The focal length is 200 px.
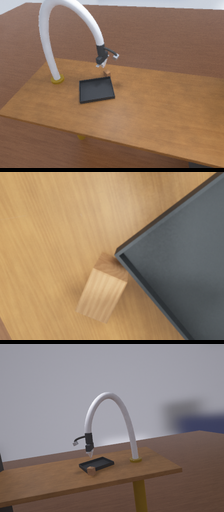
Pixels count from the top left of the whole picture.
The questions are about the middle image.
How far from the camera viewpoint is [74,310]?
9.12 inches

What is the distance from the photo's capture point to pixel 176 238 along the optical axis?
19.0 centimetres

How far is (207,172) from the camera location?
173mm

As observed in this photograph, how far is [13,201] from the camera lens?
20.2 cm

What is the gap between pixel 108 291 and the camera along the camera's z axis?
0.167m

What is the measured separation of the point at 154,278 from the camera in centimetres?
20.5

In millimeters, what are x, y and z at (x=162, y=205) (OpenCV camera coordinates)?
(47, -48, 186)

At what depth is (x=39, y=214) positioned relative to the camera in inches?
7.99

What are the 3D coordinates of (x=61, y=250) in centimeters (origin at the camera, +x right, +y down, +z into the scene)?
(-5.1, -0.6, 21.2)

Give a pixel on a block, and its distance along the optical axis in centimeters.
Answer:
(103, 289), 16.7 centimeters

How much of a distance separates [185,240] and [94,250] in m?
0.091

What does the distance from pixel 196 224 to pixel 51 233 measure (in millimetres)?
141

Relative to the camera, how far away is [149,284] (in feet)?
0.683
